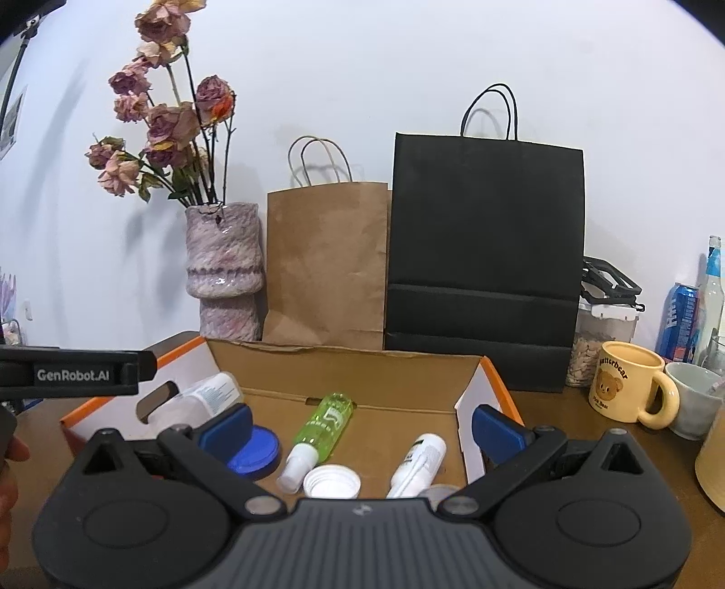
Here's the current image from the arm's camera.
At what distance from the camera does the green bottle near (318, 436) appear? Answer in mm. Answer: 273 mm
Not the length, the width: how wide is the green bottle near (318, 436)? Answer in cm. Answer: 3.2 cm
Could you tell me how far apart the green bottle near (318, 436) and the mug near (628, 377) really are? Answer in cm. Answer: 35.3 cm
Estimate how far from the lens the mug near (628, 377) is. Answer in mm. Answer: 304 mm
